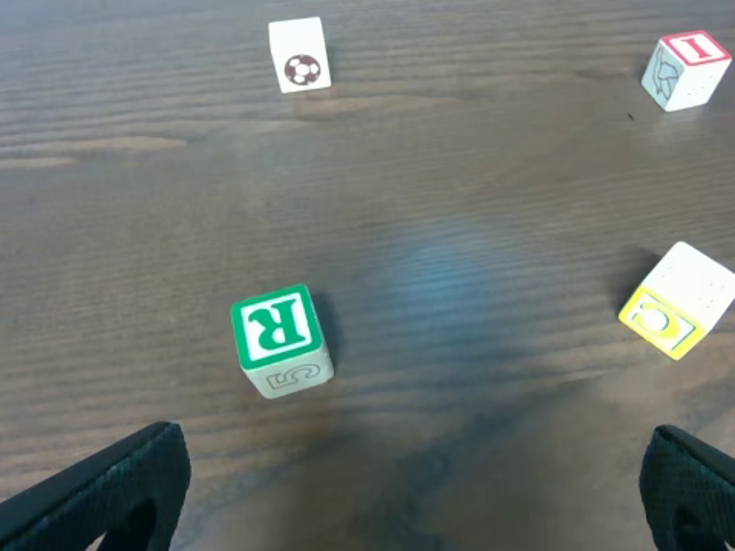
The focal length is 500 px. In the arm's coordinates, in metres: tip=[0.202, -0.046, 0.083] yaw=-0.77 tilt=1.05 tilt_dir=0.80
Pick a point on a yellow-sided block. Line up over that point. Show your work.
Yellow-sided block: at (657, 320)
Spot straight below the gripper: (408, 524)
Gap right in the image ≈ 0.100 m
Gap up in the image ≈ 0.072 m
Image right, in the arm's axes = (cos(yaw), sin(yaw)) = (cos(-0.77), sin(-0.77)) = (0.718, -0.696)
Image up, in the arm's axes = (-sin(yaw), cos(yaw)) = (0.696, 0.718)
Move = gap right × image right + gap up × image up = 0.100 × (0.718, -0.696) + 0.072 × (0.696, 0.718) = (0.122, -0.018) m
Target = tip + move = (0.202, -0.046) + (0.122, -0.018) = (0.324, -0.064) m
Length of the move = √(0.122² + (-0.018)²) = 0.123 m
Lined up before moving (within 0.02 m)? 0.123 ≥ 0.02, so no
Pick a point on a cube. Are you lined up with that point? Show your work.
Cube: at (691, 58)
Spot straight below the gripper: (408, 524)
Gap right in the image ≈ 0.153 m
Gap up in the image ≈ 0.225 m
Image right, in the arm's axes = (cos(yaw), sin(yaw)) = (cos(-0.77), sin(-0.77)) = (0.718, -0.696)
Image up, in the arm's axes = (-sin(yaw), cos(yaw)) = (0.696, 0.718)
Move = gap right × image right + gap up × image up = 0.153 × (0.718, -0.696) + 0.225 × (0.696, 0.718) = (0.266, 0.055) m
Target = tip + move = (0.202, -0.046) + (0.266, 0.055) = (0.468, 0.009) m
Length of the move = √(0.266² + 0.055²) = 0.272 m
Lined up (within 0.02 m)? 0.272 ≥ 0.02, so no
